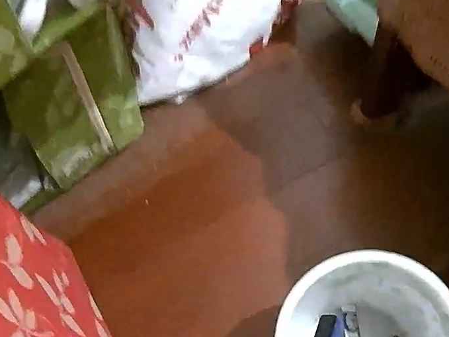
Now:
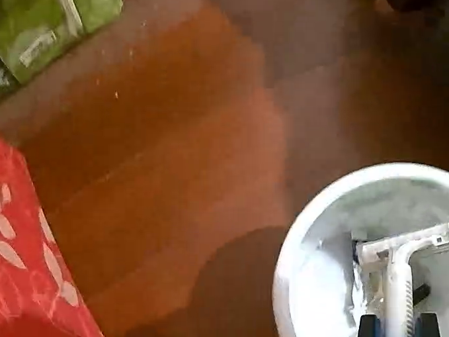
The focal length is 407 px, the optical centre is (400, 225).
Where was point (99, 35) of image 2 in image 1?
[126, 151]
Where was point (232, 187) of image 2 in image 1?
[244, 275]
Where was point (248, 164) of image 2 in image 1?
[256, 257]
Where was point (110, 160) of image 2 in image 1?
[144, 255]
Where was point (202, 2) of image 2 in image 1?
[208, 121]
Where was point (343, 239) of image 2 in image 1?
[334, 312]
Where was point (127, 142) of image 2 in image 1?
[157, 240]
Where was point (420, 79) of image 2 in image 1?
[392, 175]
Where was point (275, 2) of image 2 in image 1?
[268, 119]
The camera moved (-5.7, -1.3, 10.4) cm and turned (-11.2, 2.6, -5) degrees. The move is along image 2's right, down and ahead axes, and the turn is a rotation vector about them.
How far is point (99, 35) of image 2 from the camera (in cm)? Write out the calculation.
Same point in image 1: (126, 151)
Lens distortion: too large to triangulate
Estimated depth ≈ 39.4 cm
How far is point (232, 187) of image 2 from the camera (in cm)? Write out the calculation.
Same point in image 1: (244, 275)
Lens distortion: too large to triangulate
Estimated depth ≈ 42.0 cm
